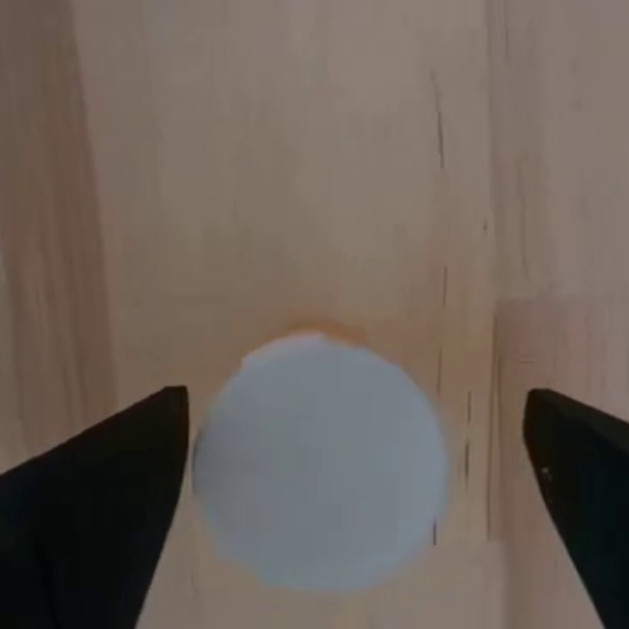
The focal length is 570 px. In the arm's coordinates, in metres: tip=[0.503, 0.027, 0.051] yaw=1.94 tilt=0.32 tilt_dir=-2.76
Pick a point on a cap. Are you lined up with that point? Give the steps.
Cap: at (318, 463)
Going straight down, the gripper lands at: (370, 418)
Gap right in the picture ~ -0.009 m
Gap up in the picture ~ -0.004 m
Picture right, in the arm's axes = (cos(yaw), sin(yaw)) = (cos(1.94), sin(1.94)) = (-0.361, 0.933)
Picture up, in the arm's axes = (-sin(yaw), cos(yaw)) = (-0.933, -0.361)
Move = gap right * picture right + gap up * picture up = -0.009 * (-0.361, 0.933) + (-0.004) * (-0.933, -0.361) = (0.007, -0.007) m
Target = tip + move = (0.503, 0.027) + (0.007, -0.007) = (0.510, 0.020) m
Length of the move = sqrt(0.007**2 + (-0.007)**2) = 0.010 m
Lined up (within 0.02 m)? 0.010 < 0.02, so yes
